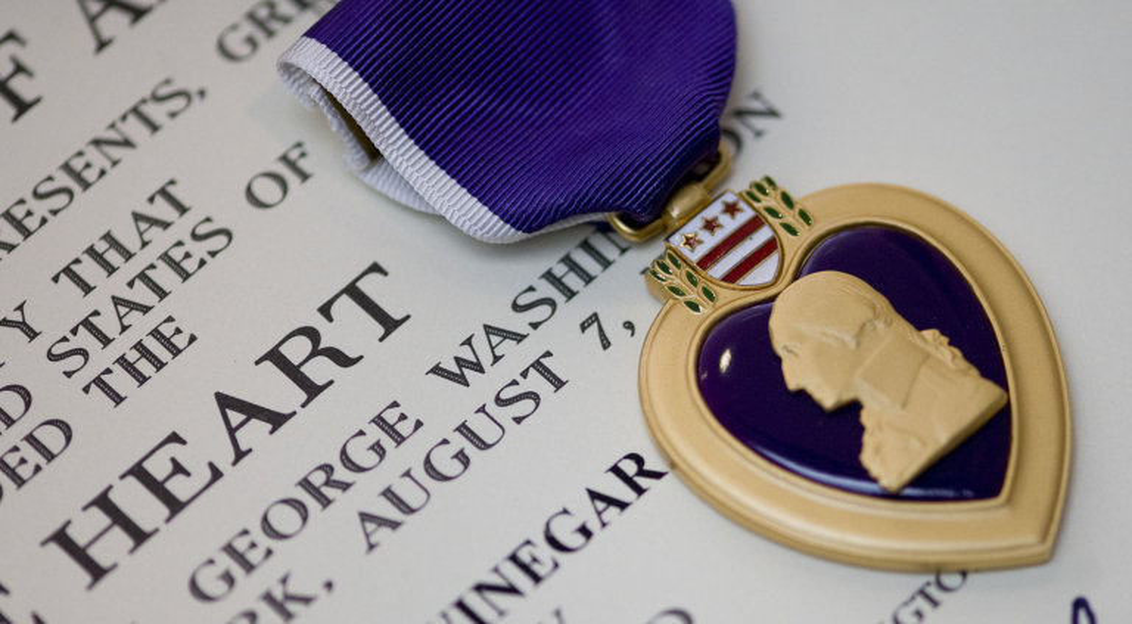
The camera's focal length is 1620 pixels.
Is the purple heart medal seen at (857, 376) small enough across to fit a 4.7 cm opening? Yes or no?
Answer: Yes
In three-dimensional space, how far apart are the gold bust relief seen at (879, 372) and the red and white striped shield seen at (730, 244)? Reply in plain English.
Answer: 1.9 cm or so.
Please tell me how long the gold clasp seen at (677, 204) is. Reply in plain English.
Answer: It's 1.2 cm long.
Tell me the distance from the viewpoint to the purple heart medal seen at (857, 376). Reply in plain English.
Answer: Estimated at 13.8 cm.
